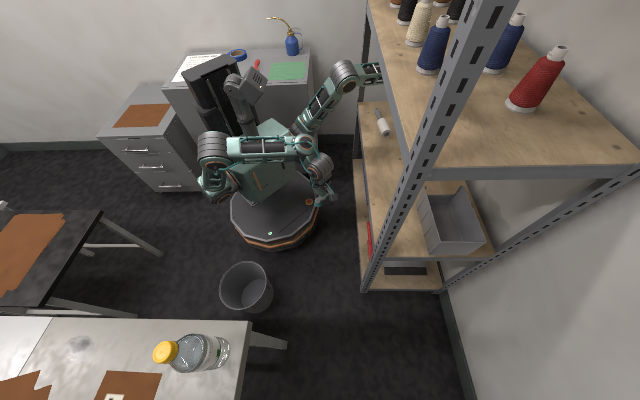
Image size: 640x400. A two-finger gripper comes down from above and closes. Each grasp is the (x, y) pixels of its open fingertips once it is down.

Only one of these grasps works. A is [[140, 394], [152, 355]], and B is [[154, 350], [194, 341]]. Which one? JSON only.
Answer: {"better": "B", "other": "misses"}

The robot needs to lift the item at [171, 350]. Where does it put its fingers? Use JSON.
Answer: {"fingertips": [[167, 371], [178, 335]]}

